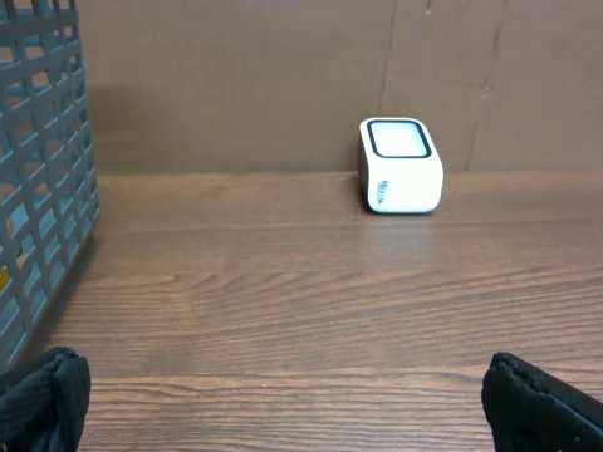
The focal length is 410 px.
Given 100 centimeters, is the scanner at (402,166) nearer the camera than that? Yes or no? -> yes
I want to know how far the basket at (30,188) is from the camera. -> roughly 26.0 centimeters
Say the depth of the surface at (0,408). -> roughly 6.7 centimeters
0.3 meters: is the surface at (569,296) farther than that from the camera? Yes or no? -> yes
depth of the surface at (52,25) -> roughly 29.2 centimeters
